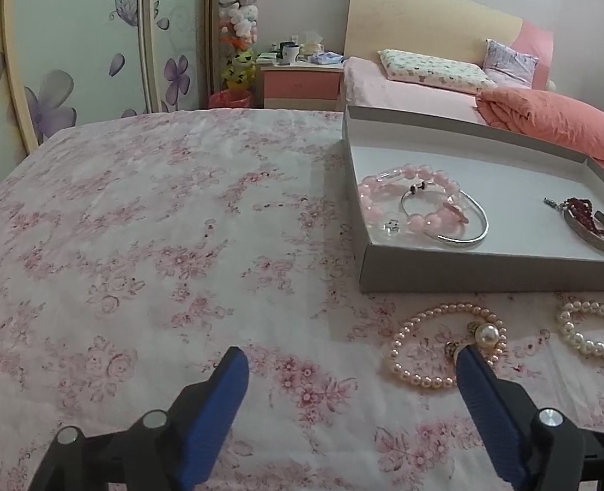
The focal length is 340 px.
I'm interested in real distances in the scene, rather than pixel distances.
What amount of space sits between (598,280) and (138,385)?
30.1 centimetres

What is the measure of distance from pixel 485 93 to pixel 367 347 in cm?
164.8

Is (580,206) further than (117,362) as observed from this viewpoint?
Yes

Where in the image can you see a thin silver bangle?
(481, 225)

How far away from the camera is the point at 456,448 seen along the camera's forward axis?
0.384 feet

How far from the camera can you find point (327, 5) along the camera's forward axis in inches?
69.26

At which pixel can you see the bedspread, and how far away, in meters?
[137, 239], 0.219 meters

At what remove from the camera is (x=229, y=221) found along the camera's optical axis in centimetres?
23.2

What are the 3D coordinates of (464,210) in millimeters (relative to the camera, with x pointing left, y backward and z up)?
(-129, -246, 29)

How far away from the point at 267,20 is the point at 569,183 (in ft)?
7.082

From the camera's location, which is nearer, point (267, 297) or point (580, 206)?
point (267, 297)

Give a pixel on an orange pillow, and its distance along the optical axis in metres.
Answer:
(562, 124), 0.932 metres

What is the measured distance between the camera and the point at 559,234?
0.231m

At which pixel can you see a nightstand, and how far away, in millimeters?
(301, 81), 1806 millimeters

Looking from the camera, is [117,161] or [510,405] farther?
[117,161]

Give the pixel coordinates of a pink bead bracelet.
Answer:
[399, 201]

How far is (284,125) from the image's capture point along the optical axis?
1.185 feet

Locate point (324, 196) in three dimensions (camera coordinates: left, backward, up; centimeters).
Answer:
(-1.6, -25.5, 3.7)

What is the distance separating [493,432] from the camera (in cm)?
6.9

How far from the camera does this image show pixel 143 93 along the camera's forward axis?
4.249 feet

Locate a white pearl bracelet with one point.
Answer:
[601, 331]

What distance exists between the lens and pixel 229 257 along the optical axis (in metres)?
0.206

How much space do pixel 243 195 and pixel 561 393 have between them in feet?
0.836
